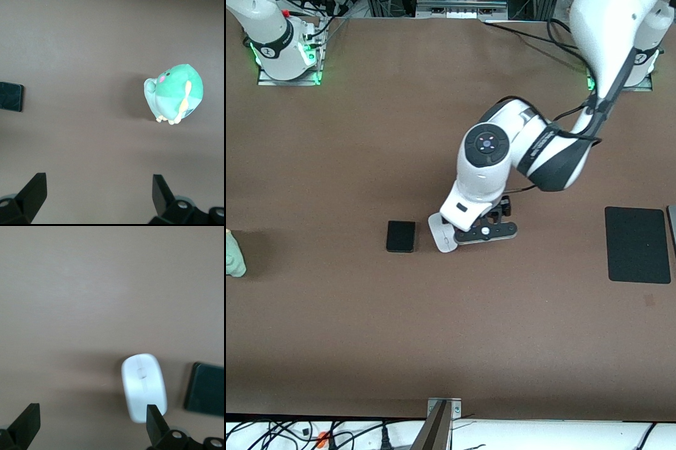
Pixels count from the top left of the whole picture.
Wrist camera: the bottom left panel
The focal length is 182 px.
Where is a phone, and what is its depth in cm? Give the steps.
Location: (212, 388)
Edge pixels: (205, 413), (217, 365)
Size in the image = sqrt((217 - 205)**2 + (413 - 365)**2) = 49 px
Real size ~ 8.3 cm
Depth = focal length * real size / size in the image = 182 * 8.3 / 49 = 30.8 cm
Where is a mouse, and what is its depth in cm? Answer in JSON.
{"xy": [143, 385], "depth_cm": 27.6}
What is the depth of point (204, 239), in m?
0.28
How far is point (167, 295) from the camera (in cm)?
28.7
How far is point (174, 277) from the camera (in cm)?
28.4
